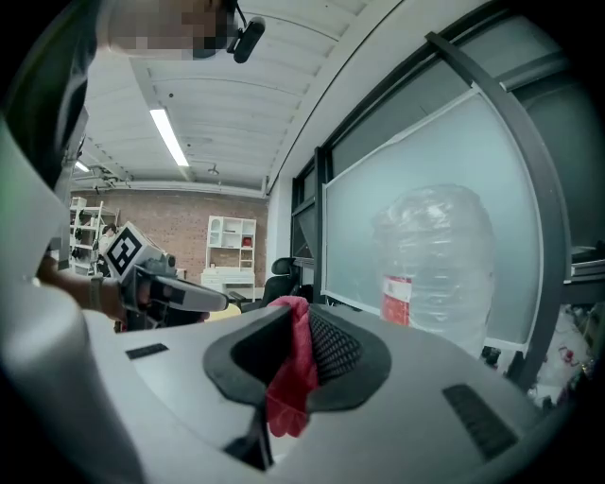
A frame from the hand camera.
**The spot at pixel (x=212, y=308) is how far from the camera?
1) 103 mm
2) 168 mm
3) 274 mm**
2) 168 mm

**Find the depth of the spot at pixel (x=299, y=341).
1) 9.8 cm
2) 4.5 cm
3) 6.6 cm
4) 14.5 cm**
1) 9.8 cm

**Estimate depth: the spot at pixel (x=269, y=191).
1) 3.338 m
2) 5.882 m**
1) 3.338 m

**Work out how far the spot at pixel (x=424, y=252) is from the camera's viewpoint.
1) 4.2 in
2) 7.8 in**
2) 7.8 in

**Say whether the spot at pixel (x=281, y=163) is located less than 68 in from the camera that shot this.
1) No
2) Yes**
1) No

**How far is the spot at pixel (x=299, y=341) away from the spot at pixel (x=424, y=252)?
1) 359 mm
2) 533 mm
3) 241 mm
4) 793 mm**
3) 241 mm

